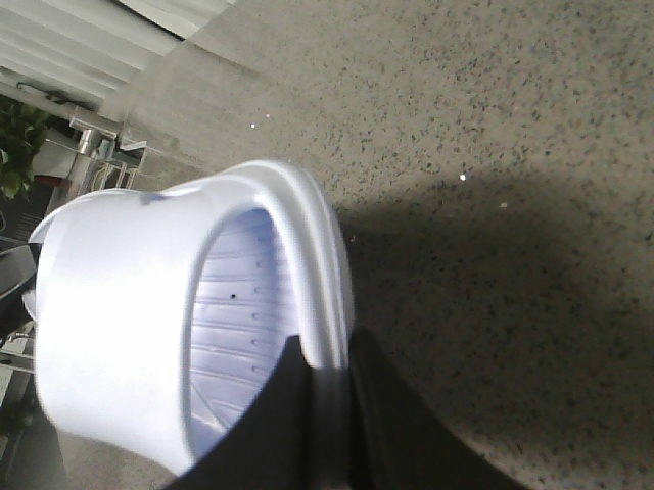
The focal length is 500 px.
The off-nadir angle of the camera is 57°.
